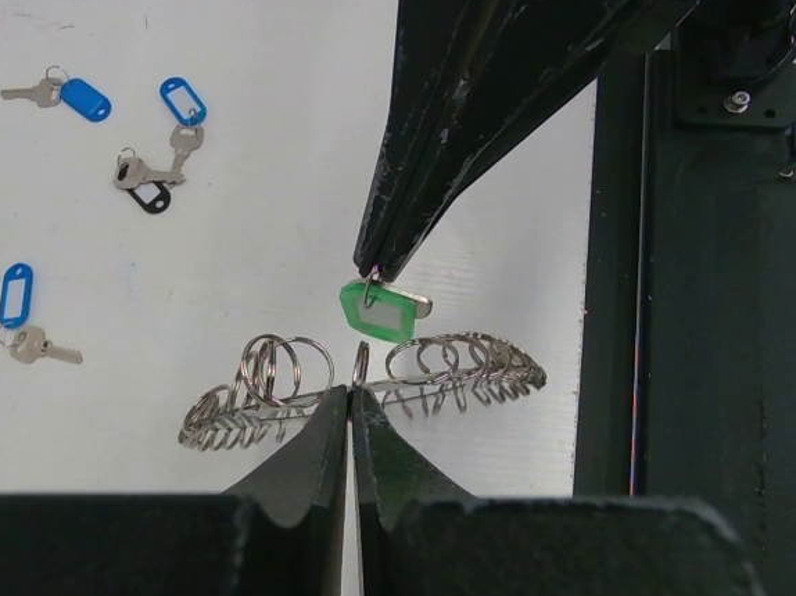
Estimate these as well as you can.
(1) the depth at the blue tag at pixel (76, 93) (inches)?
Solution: 16.2
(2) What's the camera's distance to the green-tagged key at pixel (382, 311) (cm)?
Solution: 14.7
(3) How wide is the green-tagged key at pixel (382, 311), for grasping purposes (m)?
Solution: 0.021
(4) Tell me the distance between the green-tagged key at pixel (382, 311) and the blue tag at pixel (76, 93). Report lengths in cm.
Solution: 38.9
